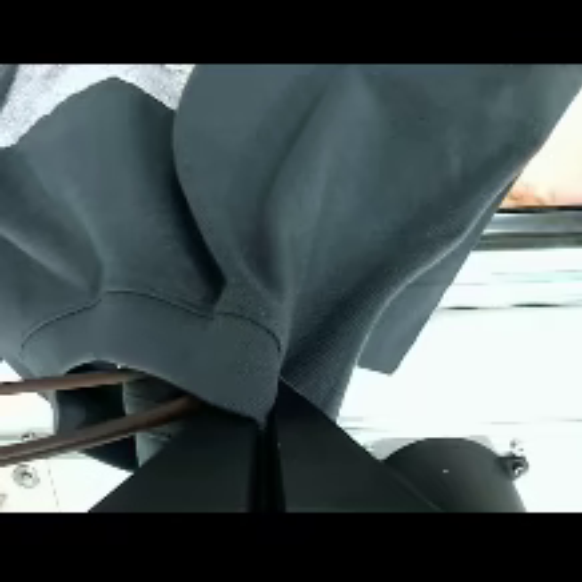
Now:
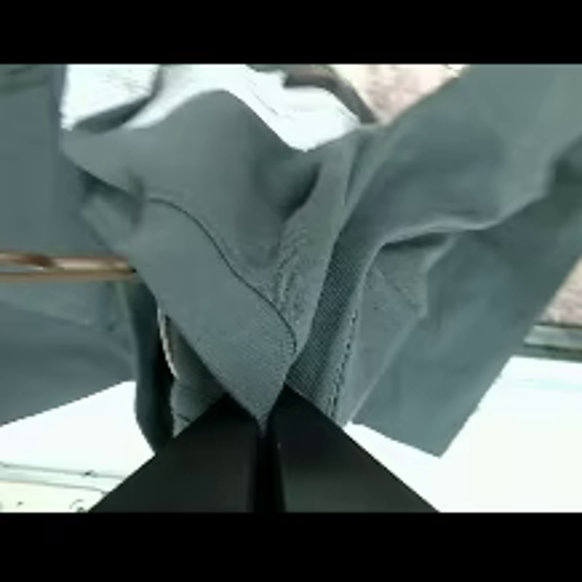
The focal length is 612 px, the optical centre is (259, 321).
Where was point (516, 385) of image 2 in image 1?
[471, 285]
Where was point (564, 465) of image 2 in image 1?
[530, 362]
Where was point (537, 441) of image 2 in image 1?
[499, 341]
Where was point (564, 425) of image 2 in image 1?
[527, 321]
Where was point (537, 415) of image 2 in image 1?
[497, 313]
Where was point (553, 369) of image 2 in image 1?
[511, 262]
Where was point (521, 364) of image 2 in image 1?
[475, 261]
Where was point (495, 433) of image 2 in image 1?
[452, 339]
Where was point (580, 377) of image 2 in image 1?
[541, 267]
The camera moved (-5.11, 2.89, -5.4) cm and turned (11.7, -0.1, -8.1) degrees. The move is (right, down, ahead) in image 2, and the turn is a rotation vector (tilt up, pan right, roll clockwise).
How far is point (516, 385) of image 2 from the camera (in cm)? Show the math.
In image 1: (471, 285)
Lens distortion: small
Corrected for the turn = (471, 285) rotated by (-11.7, 0.1, 8.1) degrees = (469, 441)
Shift in y = 441 − 385 = 56 px
Pixels from centre = 441 − 321 = 120 px
Depth = (focal length × move down − pixels from centre × move ahead) ÷ shift = (612 × 2.89 − 120 × (-5.4)) ÷ 56 = (1768.68 − (-648)) ÷ 56 = 2416.68 ÷ 56 = 43.2 cm
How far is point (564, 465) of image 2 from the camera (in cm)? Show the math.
In image 1: (530, 362)
Lens distortion: small
Corrected for the turn = (530, 362) rotated by (-11.7, 0.1, 8.1) degrees = (525, 531)
Shift in y = 531 − 465 = 66 px
Pixels from centre = 531 − 321 = 210 px
Depth = (focal length × move down − pixels from centre × move ahead) ÷ shift = (612 × 2.89 − 210 × (-5.4)) ÷ 66 = (1768.68 − (-1134)) ÷ 66 = 2902.68 ÷ 66 = 44.0 cm
